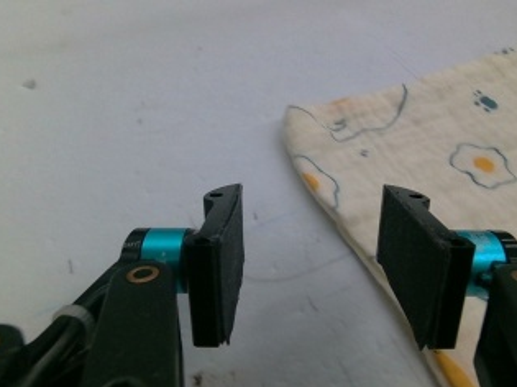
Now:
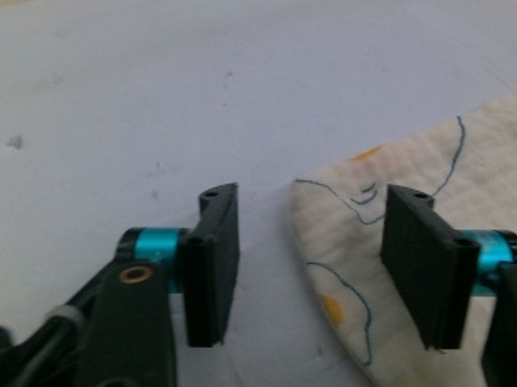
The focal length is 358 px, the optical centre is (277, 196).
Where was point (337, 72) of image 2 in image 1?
[301, 51]
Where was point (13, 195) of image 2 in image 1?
[34, 120]
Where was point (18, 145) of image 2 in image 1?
[32, 86]
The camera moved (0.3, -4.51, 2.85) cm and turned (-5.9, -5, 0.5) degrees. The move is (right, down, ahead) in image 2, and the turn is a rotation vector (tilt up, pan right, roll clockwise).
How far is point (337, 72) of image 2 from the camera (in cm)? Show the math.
Same point in image 1: (301, 51)
Lens distortion: small
Without the rotation = (301, 51) rotated by (5.9, 5, -0.5) degrees = (333, 4)
Disparity in y = 4 - 72 = -68 px
Pixels from centre = 4 - 196 = -192 px
Depth = (focal length × move down - pixels from centre × move ahead) / disparity = (358 × (-4.51) - (-192) × 2.85) / (-68) = (-1614.58 - (-547.2)) / (-68) = -1067.38 / (-68) = 15.7 cm
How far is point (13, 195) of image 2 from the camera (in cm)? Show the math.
Same point in image 1: (34, 120)
Lens distortion: small
Without the rotation = (34, 120) rotated by (5.9, 5, -0.5) degrees = (71, 88)
Disparity in y = 88 - 195 = -107 px
Pixels from centre = 88 - 196 = -108 px
Depth = (focal length × move down - pixels from centre × move ahead) / disparity = (358 × (-4.51) - (-108) × 2.85) / (-107) = (-1614.58 - (-307.8)) / (-107) = -1306.78 / (-107) = 12.2 cm
